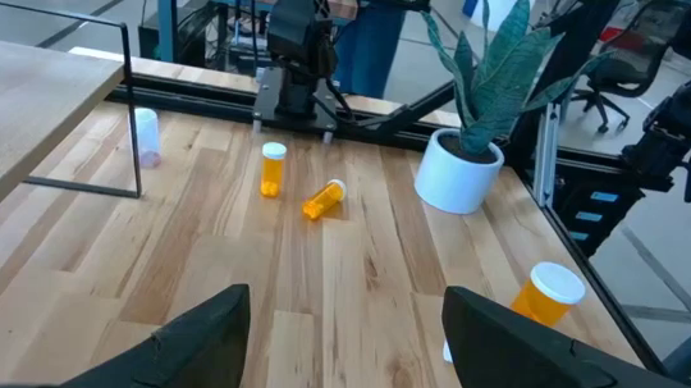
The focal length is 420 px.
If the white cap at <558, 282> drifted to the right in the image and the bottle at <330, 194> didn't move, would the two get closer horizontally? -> No
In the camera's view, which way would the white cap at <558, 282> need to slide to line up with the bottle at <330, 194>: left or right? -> Left
